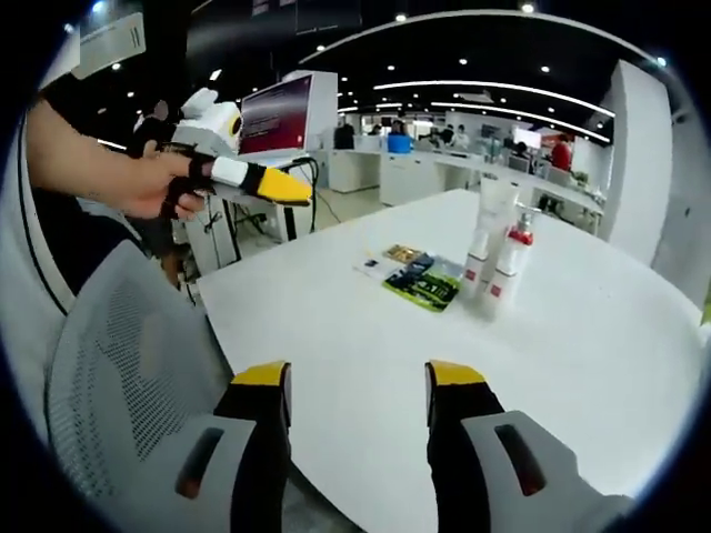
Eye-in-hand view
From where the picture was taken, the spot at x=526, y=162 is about 112.4 in away.
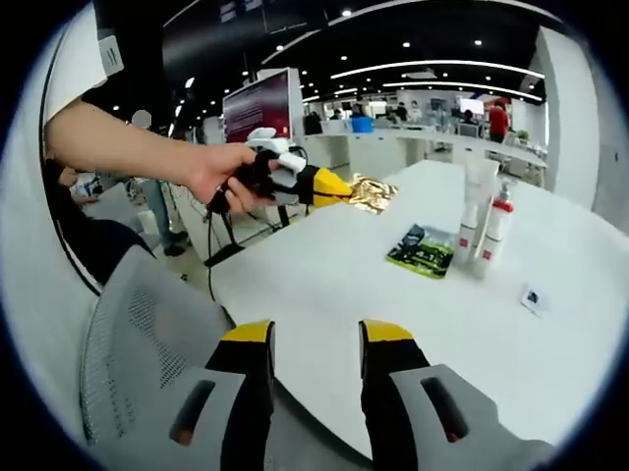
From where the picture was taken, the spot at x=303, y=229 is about 19.7 in away.
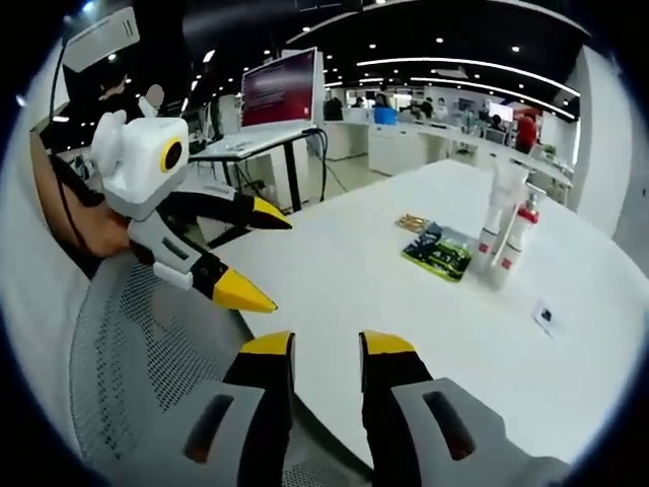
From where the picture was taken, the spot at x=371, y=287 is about 11.9 in away.
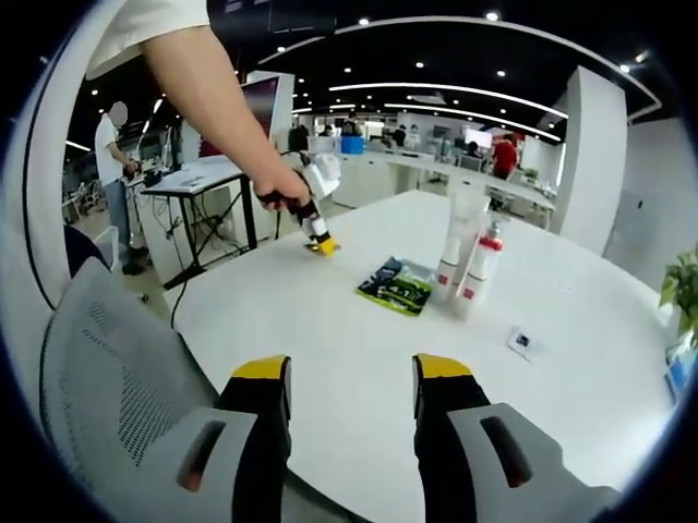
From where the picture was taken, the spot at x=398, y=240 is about 23.1 in away.
